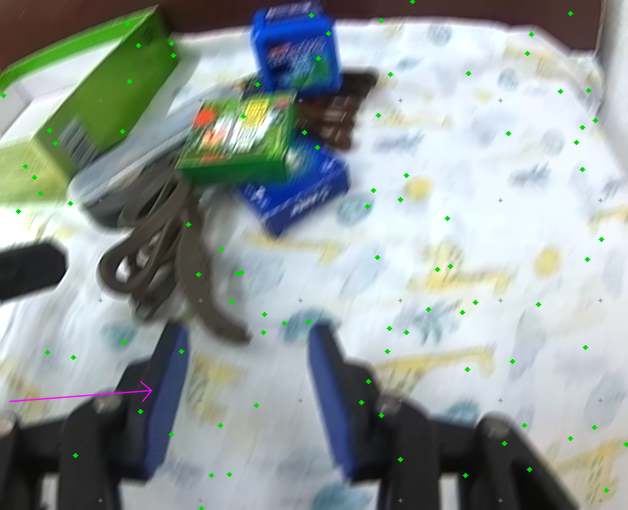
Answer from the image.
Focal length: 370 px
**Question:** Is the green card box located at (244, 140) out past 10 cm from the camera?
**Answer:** yes

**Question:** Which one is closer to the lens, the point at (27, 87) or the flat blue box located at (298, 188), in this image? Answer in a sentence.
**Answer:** The flat blue box located at (298, 188) is closer to the camera.

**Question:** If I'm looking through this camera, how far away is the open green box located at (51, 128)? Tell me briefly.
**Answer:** About 18.9 cm.

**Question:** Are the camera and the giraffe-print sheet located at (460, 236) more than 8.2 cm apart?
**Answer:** yes

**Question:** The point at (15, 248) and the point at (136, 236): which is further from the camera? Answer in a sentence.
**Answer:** The point at (136, 236) sits farther back.

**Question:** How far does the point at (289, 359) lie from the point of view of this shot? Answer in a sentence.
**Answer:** It's 15.6 cm away.

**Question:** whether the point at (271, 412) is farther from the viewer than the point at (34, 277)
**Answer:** yes

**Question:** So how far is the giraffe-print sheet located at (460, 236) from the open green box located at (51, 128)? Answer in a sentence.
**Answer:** I get 25.9 cm.

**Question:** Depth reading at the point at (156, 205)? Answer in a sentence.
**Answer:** I'd estimate 17.5 cm.

